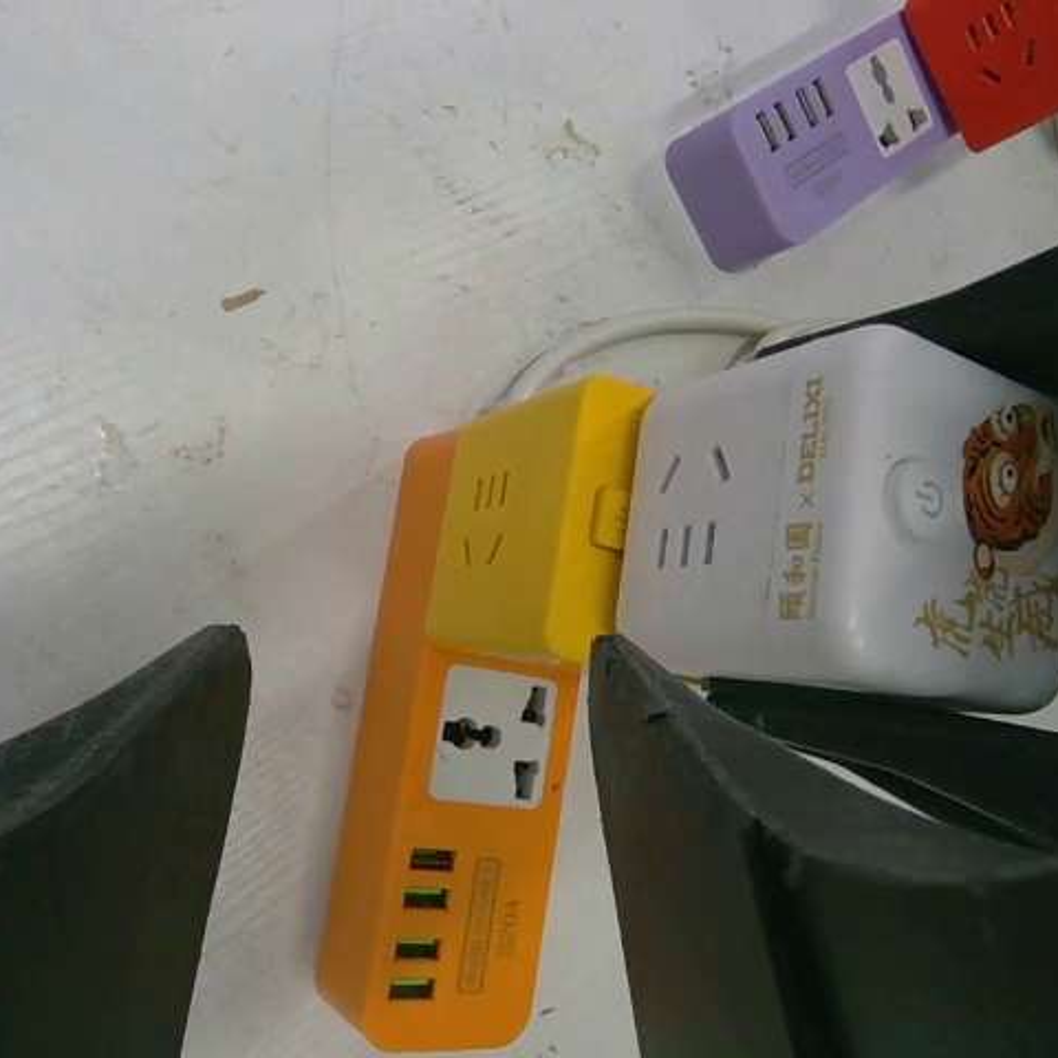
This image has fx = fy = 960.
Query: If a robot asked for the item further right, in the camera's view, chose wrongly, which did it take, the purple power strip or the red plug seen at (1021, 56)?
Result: the purple power strip
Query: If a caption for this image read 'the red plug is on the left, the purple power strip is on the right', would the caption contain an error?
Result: yes
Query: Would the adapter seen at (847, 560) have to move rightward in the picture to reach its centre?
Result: no
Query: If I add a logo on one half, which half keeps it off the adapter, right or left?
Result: left
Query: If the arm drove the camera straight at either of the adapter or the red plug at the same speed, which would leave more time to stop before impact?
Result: the red plug
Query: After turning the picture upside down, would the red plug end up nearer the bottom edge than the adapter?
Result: yes
